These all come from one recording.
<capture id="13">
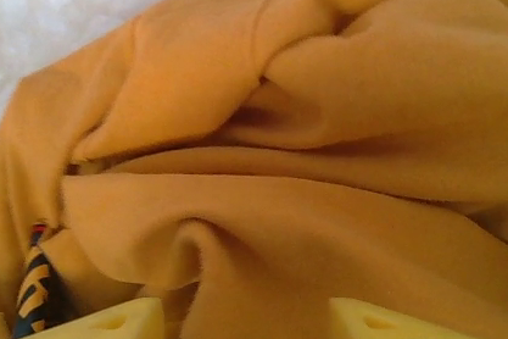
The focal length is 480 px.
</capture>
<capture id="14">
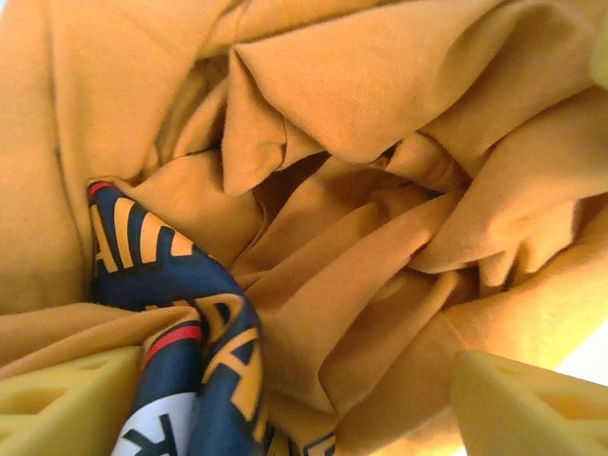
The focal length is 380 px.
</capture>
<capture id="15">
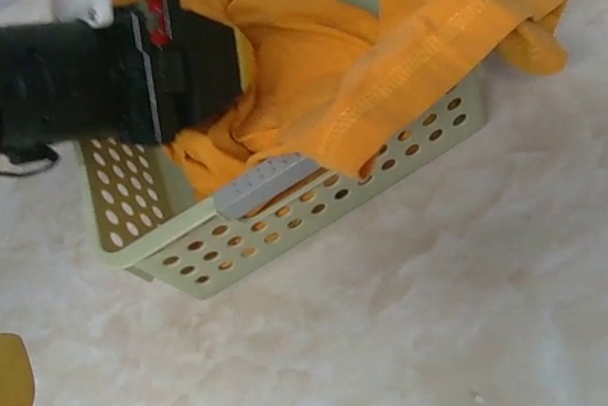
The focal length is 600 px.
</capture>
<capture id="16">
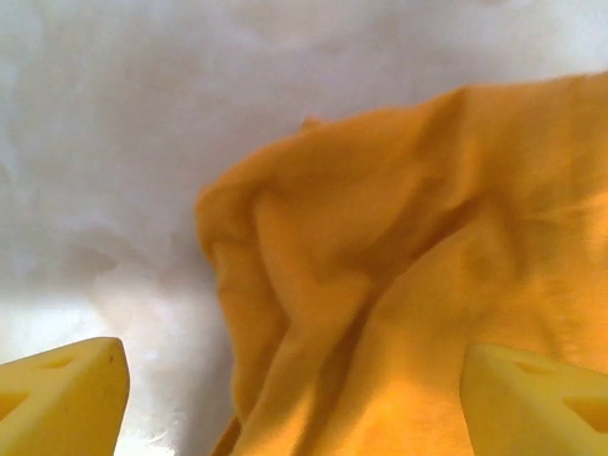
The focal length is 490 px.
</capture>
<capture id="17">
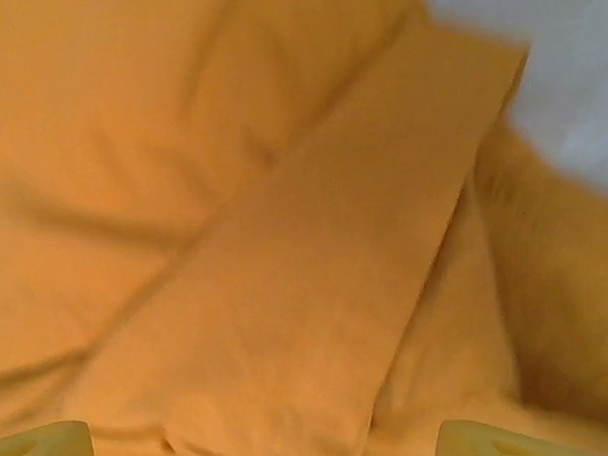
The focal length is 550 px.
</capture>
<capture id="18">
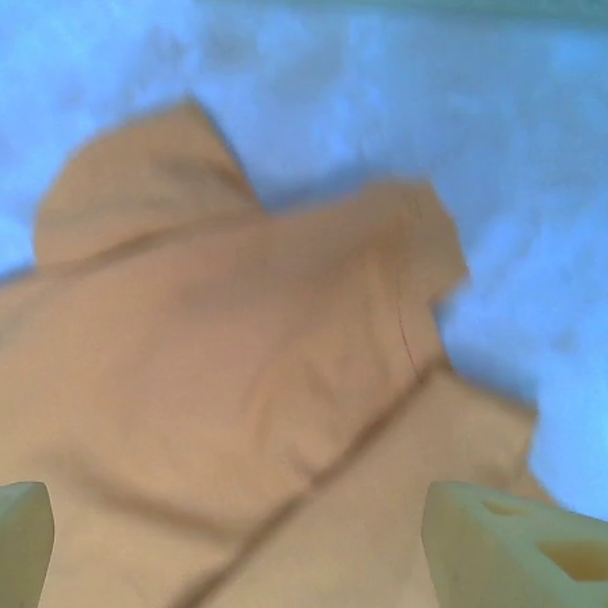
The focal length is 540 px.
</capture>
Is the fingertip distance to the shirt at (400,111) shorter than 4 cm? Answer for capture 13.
no
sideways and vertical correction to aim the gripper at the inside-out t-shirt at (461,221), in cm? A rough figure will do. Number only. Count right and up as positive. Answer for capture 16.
(4, 2)
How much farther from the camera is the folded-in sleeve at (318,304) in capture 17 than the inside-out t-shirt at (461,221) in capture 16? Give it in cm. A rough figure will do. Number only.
8
